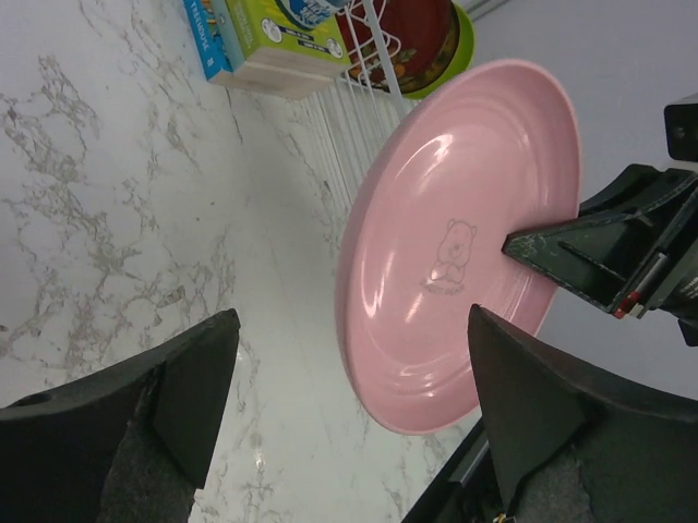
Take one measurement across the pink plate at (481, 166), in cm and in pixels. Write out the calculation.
Actual size: about 18.3 cm
Edges: (400, 431), (508, 60)
Size in the image = sqrt((508 - 400)^2 + (431 - 60)^2) = 386 px
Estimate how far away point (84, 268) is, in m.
0.28
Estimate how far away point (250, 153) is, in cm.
42.1
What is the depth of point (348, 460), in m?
0.42
